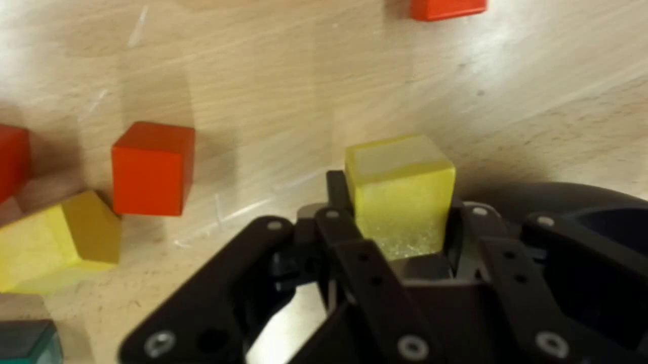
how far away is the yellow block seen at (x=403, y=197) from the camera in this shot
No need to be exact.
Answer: 13 centimeters
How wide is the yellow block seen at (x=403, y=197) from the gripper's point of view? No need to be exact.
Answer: 4 centimeters
